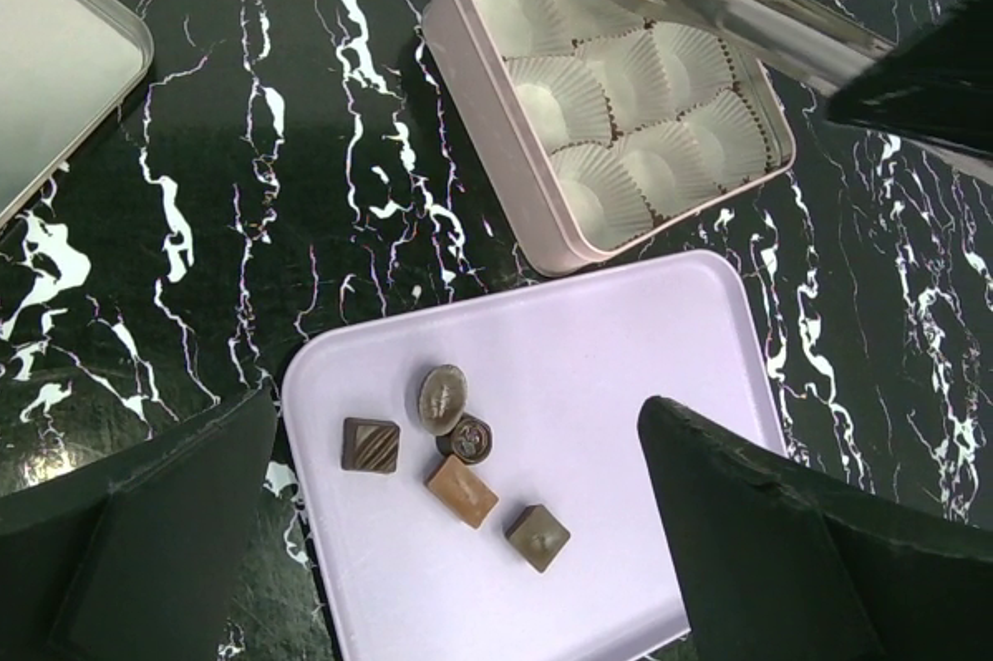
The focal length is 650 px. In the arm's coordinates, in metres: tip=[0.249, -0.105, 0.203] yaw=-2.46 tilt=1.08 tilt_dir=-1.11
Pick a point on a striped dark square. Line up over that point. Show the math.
Striped dark square: at (370, 444)
Spot straight below the gripper: (314, 422)
Error right in the image ≈ 0.025 m
Error up in the image ≈ -0.010 m
Image right, in the arm's axes = (cos(yaw), sin(yaw)) = (cos(-2.46), sin(-2.46)) = (-0.777, -0.630)
Image up, in the arm's axes = (-sin(yaw), cos(yaw)) = (0.630, -0.777)
Move = error right × image right + error up × image up = 0.025 × (-0.777, -0.630) + (-0.010) × (0.630, -0.777) = (-0.026, -0.008) m
New position = tip + move = (0.249, -0.105) + (-0.026, -0.008) = (0.223, -0.113) m
Length of the move = √((-0.026)² + (-0.008)²) = 0.027 m
Lined up already (within 0.02 m)? 0.027 ≥ 0.02, so no
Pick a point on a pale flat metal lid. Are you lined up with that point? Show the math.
Pale flat metal lid: at (15, 72)
Spot straight below the gripper: (314, 422)
Error right in the image ≈ -0.145 m
Error up in the image ≈ 0.158 m
Image right, in the arm's axes = (cos(yaw), sin(yaw)) = (cos(-2.46), sin(-2.46)) = (-0.777, -0.630)
Image up, in the arm's axes = (-sin(yaw), cos(yaw)) = (0.630, -0.777)
Move = error right × image right + error up × image up = -0.145 × (-0.777, -0.630) + 0.158 × (0.630, -0.777) = (0.212, -0.031) m
New position = tip + move = (0.249, -0.105) + (0.212, -0.031) = (0.461, -0.136) m
Length of the move = √(0.212² + (-0.031)²) = 0.214 m
Lined up (within 0.02 m)? 0.214 ≥ 0.02, so no
